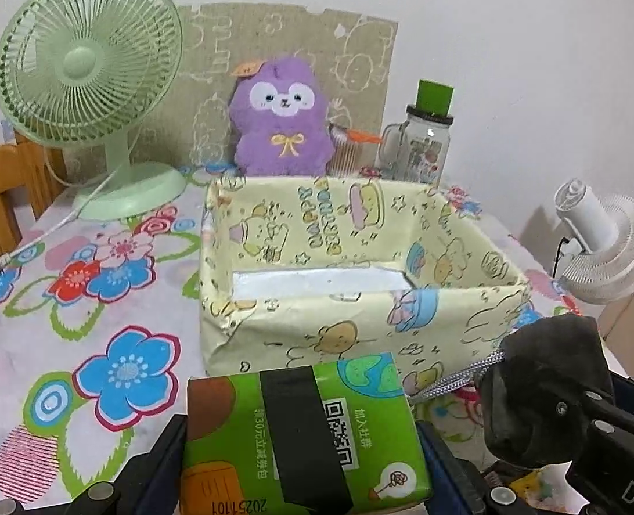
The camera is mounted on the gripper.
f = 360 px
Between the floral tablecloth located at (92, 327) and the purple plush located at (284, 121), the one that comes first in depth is the floral tablecloth.
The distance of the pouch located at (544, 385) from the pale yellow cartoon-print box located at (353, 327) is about 0.090 meters.
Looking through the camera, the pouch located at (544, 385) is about 0.112 meters away.
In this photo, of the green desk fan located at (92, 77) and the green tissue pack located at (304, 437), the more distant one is the green desk fan.
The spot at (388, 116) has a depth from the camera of 0.603 meters.
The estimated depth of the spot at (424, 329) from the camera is 0.179 meters.
